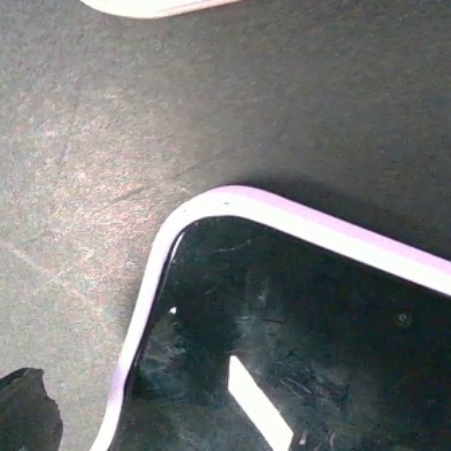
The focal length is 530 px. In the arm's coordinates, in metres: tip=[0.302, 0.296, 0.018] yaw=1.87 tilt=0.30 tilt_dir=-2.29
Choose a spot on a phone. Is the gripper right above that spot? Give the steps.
Phone: at (322, 376)
Where the gripper would land: (304, 390)
Gap right in the picture ≈ 0.004 m
Gap up in the picture ≈ 0.003 m
Picture right, in the arm's axes = (cos(yaw), sin(yaw)) = (cos(1.87), sin(1.87)) = (-0.295, 0.956)
Picture up, in the arm's axes = (-sin(yaw), cos(yaw)) = (-0.956, -0.295)
Move = gap right × picture right + gap up × picture up = 0.004 × (-0.295, 0.956) + 0.003 × (-0.956, -0.295) = (-0.004, 0.003) m
Goal = tip + move = (0.302, 0.296) + (-0.004, 0.003) = (0.298, 0.299) m
Distance to move = √((-0.004)² + 0.003²) = 0.005 m
Lined up (within 0.02 m)? 0.005 < 0.02, so yes
